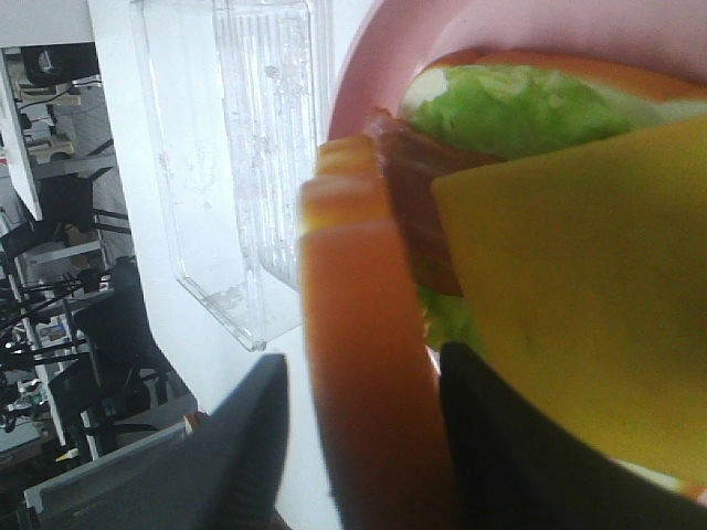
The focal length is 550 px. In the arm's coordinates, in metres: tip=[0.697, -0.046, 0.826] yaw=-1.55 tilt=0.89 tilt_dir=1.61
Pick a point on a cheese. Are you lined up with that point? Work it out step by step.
Cheese: at (565, 286)
Going straight down, the gripper lands at: (519, 305)
Offset right in the image: about 0.013 m
Offset up in the image: about 0.012 m
Image right, in the arm's axes = (cos(yaw), sin(yaw)) = (cos(-1.55), sin(-1.55)) = (0.021, -1.000)
Image up, in the arm's axes = (-sin(yaw), cos(yaw)) = (1.000, 0.021)
Move = offset right * image right + offset up * image up = 0.013 * (0.021, -1.000) + 0.012 * (1.000, 0.021) = (0.012, -0.013) m
New position = tip + move = (0.697, -0.046) + (0.012, -0.013) = (0.709, -0.059) m
Distance to move = sqrt(0.012^2 + (-0.013)^2) = 0.018 m
Lined up (within 0.02 m)? 0.018 < 0.02, so yes
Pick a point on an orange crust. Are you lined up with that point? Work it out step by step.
Orange crust: at (371, 398)
Going straight down, the gripper lands at: (519, 305)
Offset right in the image: about 0.017 m (measured in the arm's xy plane; from this camera angle, the point appears left of the landing spot)
Offset up in the image: about 0.013 m (measured in the arm's xy plane; from this camera angle, the point appears below the landing spot)
Image right, in the arm's axes = (cos(yaw), sin(yaw)) = (cos(-1.55), sin(-1.55)) = (0.021, -1.000)
Image up, in the arm's axes = (-sin(yaw), cos(yaw)) = (1.000, 0.021)
Move = offset right * image right + offset up * image up = 0.017 * (0.021, -1.000) + 0.013 * (1.000, 0.021) = (0.013, -0.017) m
New position = tip + move = (0.697, -0.046) + (0.013, -0.017) = (0.710, -0.063) m
Distance to move = sqrt(0.013^2 + (-0.017)^2) = 0.021 m
Lined up (within 0.02 m)? 0.021 >= 0.02, so no
